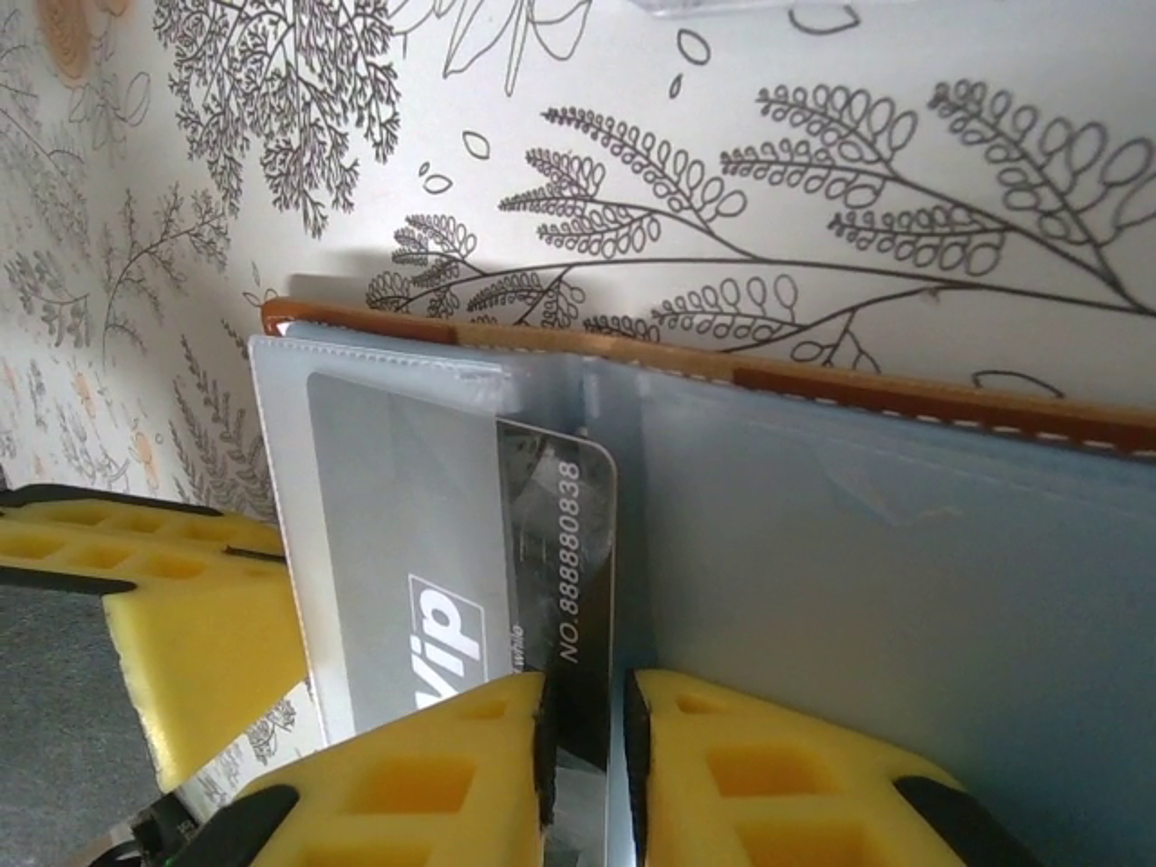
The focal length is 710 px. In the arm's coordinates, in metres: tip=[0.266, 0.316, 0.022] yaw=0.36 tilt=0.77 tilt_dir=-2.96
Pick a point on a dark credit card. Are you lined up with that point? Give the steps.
Dark credit card: at (560, 542)
Going straight down, the gripper lands at: (592, 701)
Offset right in the picture ≈ 0.000 m
Offset up in the picture ≈ 0.025 m
Picture right, in the arm's axes = (cos(yaw), sin(yaw)) = (cos(0.36), sin(0.36)) = (0.936, 0.352)
Picture up, in the arm's axes = (-sin(yaw), cos(yaw)) = (-0.352, 0.936)
Move = offset right × picture right + offset up × picture up = 0.000 × (0.936, 0.352) + 0.025 × (-0.352, 0.936) = (-0.009, 0.023) m
Target = tip + move = (0.266, 0.316) + (-0.009, 0.023) = (0.257, 0.339) m
Distance to move = √((-0.009)² + 0.023²) = 0.025 m
Lined up (within 0.02 m)? 0.025 ≥ 0.02, so no
